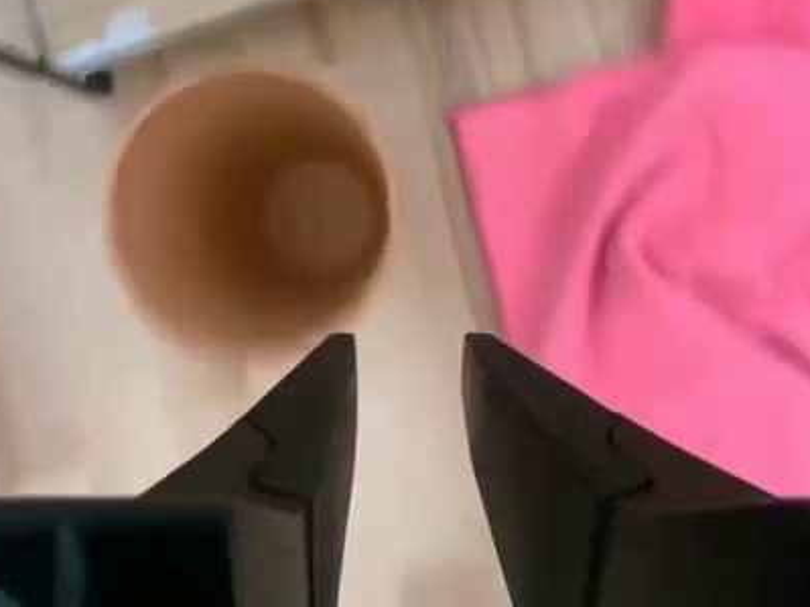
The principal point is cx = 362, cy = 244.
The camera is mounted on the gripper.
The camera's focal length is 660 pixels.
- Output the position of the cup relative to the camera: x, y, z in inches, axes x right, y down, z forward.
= [-1.9, -0.9, 11.8]
